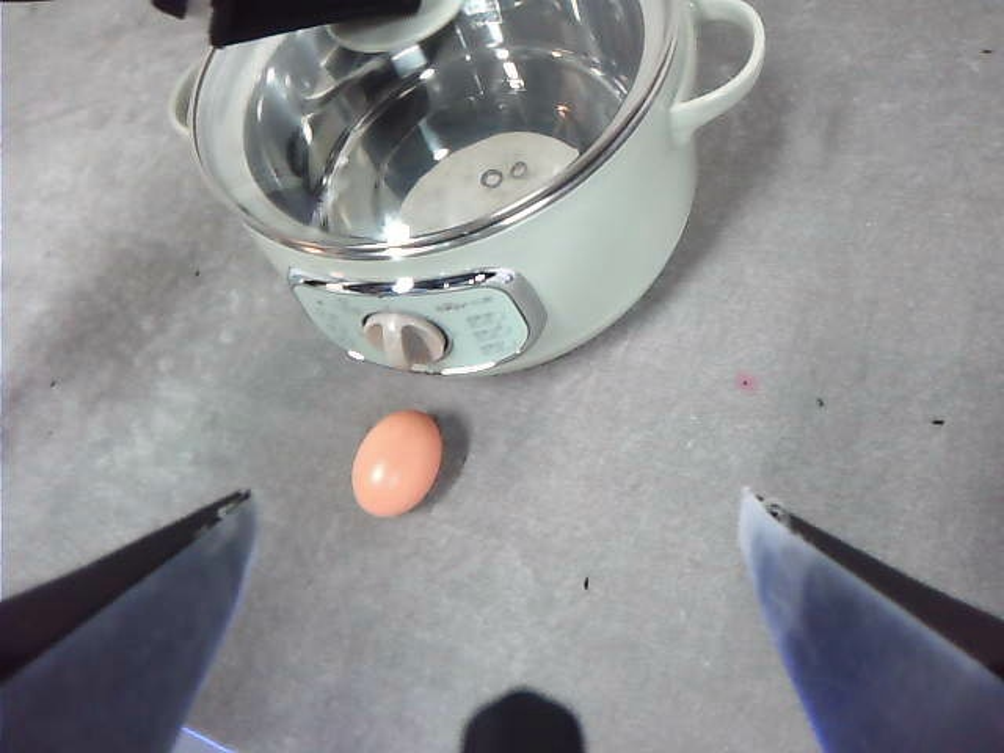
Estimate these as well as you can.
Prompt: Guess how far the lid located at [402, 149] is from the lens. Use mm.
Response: The camera is separated from the lid located at [402, 149] by 451 mm.

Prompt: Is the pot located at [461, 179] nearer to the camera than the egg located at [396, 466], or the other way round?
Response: Between the egg located at [396, 466] and the pot located at [461, 179], the one more in the foreground is the egg.

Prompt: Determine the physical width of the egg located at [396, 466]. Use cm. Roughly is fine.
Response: The estimated width of the egg located at [396, 466] is 4 cm.

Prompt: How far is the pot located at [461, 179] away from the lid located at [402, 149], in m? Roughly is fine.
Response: The 3D distance between the pot located at [461, 179] and the lid located at [402, 149] comes to 0.04 m.

